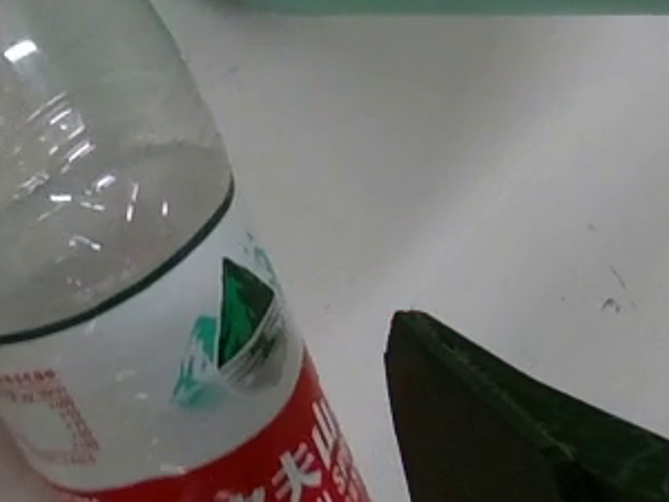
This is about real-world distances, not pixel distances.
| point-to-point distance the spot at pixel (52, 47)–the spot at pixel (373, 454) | 19 cm. |
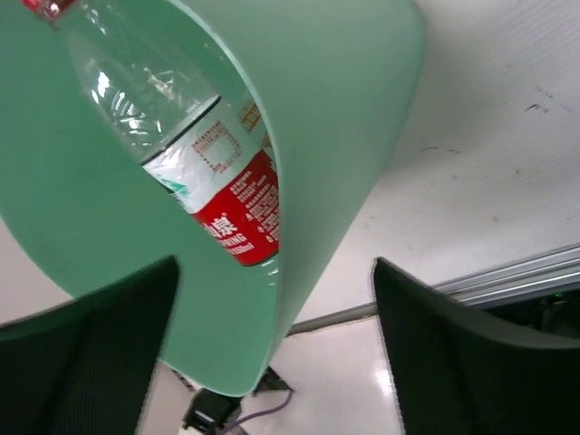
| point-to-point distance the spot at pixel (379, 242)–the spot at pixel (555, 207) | 17 cm. |
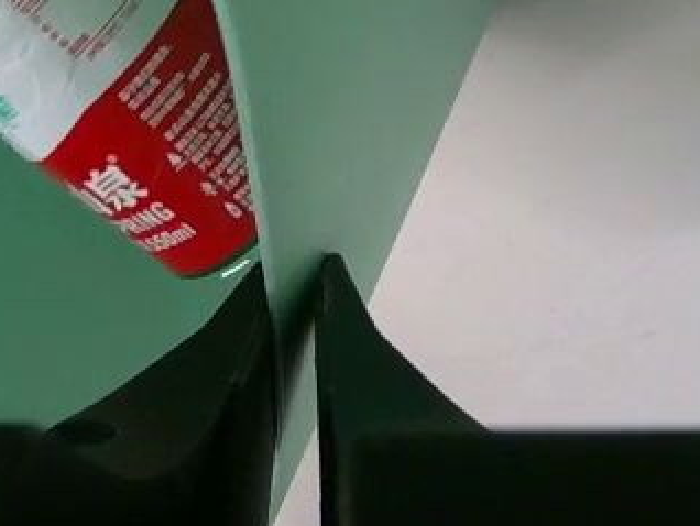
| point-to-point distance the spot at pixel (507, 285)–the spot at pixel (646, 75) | 15 cm. |
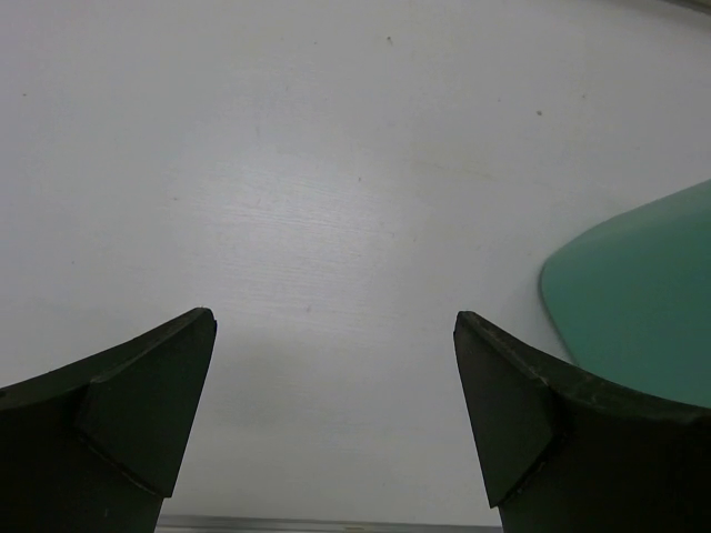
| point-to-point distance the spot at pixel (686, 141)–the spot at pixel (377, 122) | 43 cm. |
